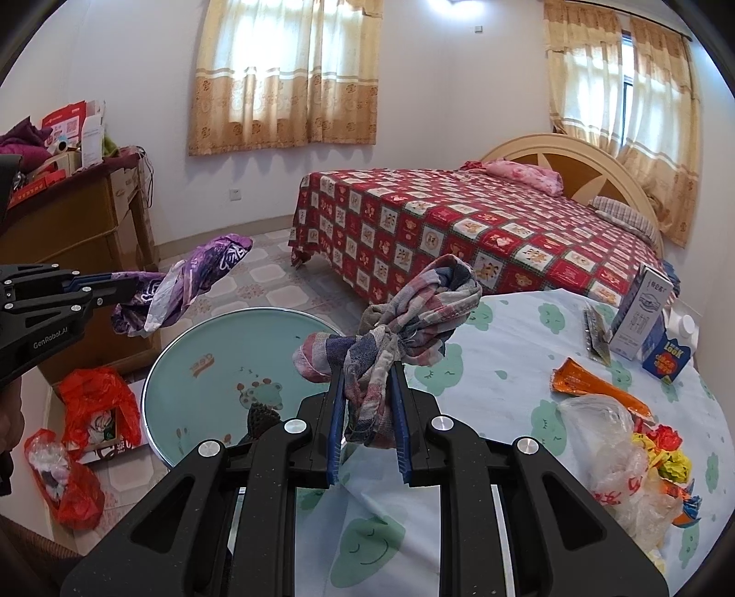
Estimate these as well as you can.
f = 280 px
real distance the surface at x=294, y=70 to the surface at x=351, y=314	181 centimetres
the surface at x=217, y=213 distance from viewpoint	185 centimetres
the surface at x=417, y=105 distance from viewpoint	230 centimetres
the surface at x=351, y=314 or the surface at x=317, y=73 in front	The surface at x=351, y=314
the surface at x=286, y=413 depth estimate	41 centimetres
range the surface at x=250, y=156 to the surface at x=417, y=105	172 centimetres
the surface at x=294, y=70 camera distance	151 centimetres
